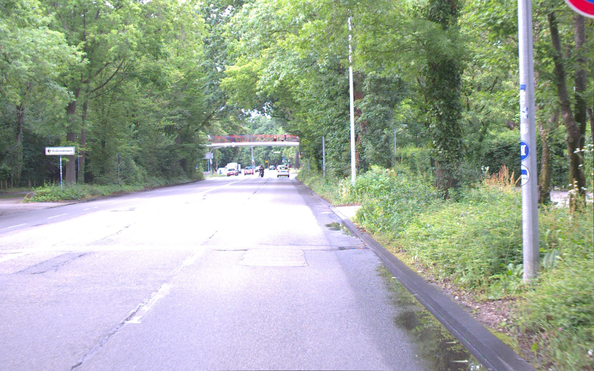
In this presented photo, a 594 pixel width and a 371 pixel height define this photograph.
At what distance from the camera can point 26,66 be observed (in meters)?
37.2

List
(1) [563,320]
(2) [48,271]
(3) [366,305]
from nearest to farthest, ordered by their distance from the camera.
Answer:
(1) [563,320] → (3) [366,305] → (2) [48,271]

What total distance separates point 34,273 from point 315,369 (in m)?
7.48

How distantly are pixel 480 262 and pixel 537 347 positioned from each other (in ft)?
10.4

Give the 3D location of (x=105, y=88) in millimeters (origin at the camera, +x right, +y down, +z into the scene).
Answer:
(-11782, -5735, 65924)

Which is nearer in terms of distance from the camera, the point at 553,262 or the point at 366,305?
the point at 553,262

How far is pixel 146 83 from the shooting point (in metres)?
73.6

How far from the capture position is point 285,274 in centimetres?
1440

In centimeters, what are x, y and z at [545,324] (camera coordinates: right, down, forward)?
(189, 107, 797)

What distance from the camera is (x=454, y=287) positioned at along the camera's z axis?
11773mm

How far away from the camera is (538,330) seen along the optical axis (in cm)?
850

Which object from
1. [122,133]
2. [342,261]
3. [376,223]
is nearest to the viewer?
[342,261]

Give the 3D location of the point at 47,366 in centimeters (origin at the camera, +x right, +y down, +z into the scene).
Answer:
(-182, 135, 779)

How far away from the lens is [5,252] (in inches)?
734

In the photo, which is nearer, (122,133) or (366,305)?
(366,305)

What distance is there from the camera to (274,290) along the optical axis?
1247 cm

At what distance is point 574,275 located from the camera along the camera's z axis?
28.4 feet

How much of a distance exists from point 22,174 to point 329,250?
63.6 metres

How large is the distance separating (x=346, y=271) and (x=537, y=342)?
6.88 meters

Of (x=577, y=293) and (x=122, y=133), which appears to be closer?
(x=577, y=293)

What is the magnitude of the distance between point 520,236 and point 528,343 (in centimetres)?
364

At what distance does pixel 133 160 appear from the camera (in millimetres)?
78155

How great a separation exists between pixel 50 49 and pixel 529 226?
98.0ft
